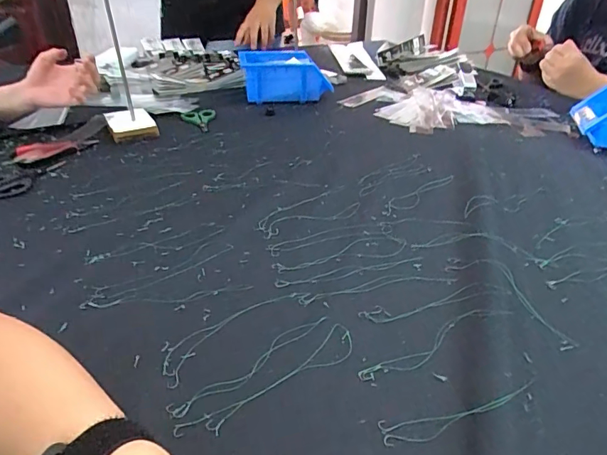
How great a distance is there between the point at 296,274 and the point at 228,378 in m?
0.14

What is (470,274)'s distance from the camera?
44.4 cm

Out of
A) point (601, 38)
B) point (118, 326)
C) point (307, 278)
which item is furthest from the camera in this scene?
point (601, 38)

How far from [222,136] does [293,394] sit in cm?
50.5

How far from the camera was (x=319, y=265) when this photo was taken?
1.520ft

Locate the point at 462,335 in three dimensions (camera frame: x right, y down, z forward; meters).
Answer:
(0.132, 0.090, 0.375)

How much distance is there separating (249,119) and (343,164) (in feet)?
0.82

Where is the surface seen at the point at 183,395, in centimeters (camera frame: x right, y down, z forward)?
(-8.7, 12.2, 32.6)

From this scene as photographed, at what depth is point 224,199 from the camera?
0.57m

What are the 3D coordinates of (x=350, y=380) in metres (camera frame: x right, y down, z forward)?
(0.035, 0.117, 0.344)

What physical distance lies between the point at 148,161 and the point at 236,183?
15.1cm

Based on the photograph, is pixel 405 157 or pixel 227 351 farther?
pixel 405 157

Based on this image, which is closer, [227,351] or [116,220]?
[227,351]

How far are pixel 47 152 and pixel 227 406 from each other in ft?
1.69

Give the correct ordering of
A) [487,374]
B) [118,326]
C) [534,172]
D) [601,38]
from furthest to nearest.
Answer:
[601,38]
[534,172]
[118,326]
[487,374]

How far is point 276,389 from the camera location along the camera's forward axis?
1.099ft

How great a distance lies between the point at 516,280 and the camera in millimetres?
432

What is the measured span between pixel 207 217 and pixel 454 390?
0.33m

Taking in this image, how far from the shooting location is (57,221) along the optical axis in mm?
521

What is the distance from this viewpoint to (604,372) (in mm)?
355

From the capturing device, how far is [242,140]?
737 millimetres

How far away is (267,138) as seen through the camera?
74.6 centimetres

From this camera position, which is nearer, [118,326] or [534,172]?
[118,326]
